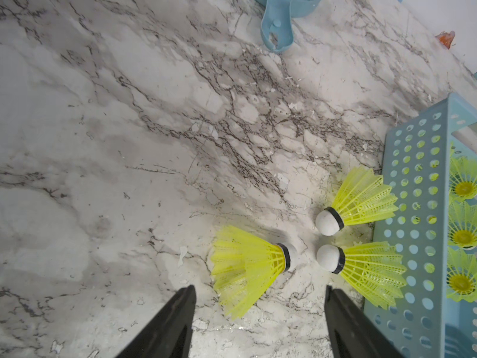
Q: how far to the shuttlecock at <364, 200> from the fingertips
(in cm)
A: 16.5 cm
